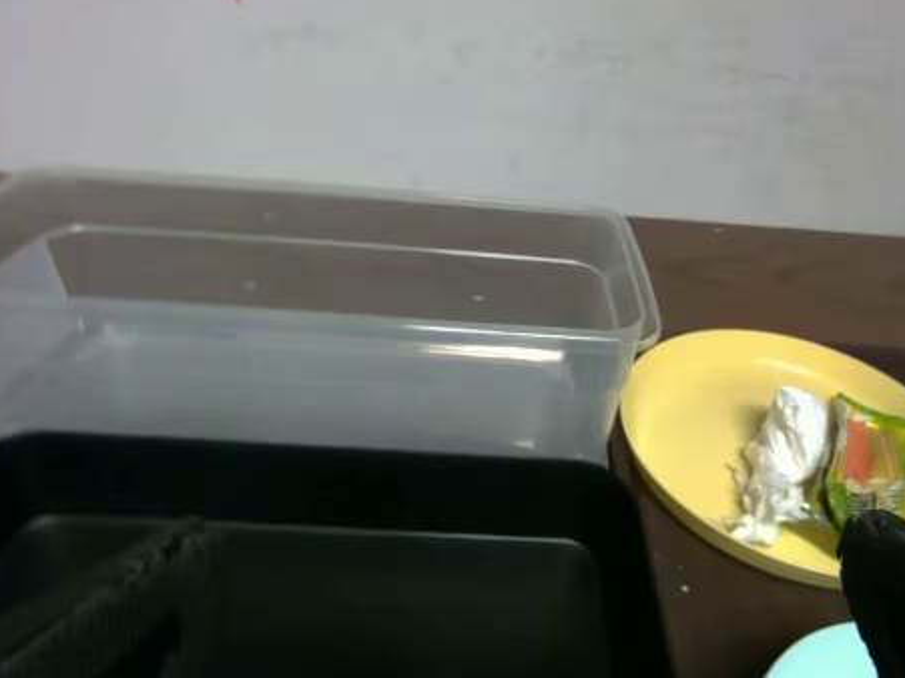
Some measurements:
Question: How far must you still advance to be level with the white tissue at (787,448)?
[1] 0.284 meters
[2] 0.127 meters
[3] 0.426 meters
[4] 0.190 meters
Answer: 4

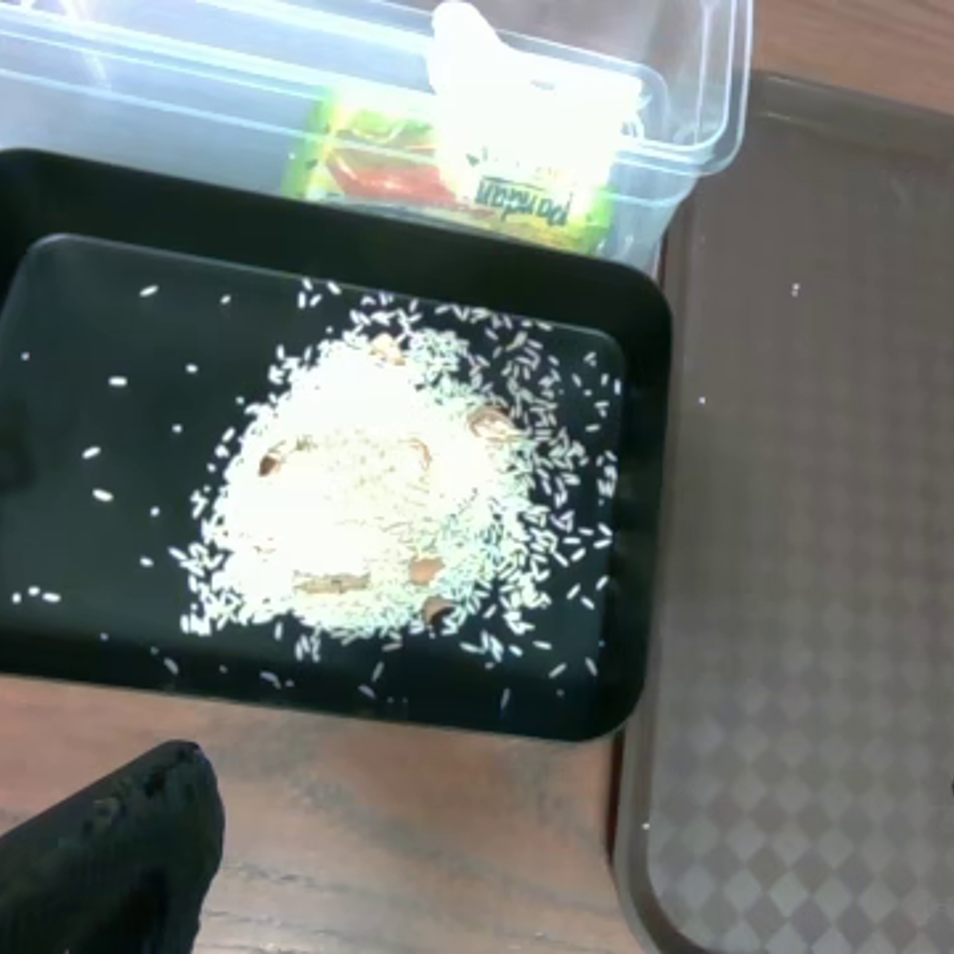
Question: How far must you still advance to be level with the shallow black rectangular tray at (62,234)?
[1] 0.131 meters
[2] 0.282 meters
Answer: 2

